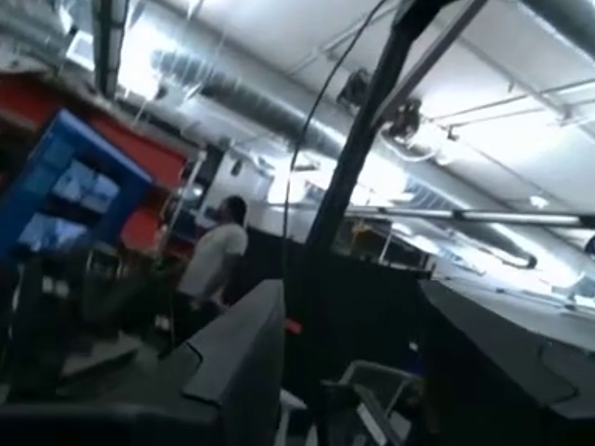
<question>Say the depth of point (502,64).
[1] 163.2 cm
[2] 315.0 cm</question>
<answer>[2]</answer>
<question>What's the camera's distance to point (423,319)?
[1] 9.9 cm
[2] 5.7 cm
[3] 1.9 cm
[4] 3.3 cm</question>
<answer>[1]</answer>
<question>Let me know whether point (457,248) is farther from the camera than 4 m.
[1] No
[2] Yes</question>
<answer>[2]</answer>
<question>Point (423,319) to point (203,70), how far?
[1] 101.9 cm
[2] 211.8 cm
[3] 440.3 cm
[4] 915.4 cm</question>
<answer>[3]</answer>
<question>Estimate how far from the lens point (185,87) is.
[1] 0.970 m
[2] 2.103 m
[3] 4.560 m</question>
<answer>[3]</answer>
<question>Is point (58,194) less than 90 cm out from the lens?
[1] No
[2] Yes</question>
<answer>[1]</answer>
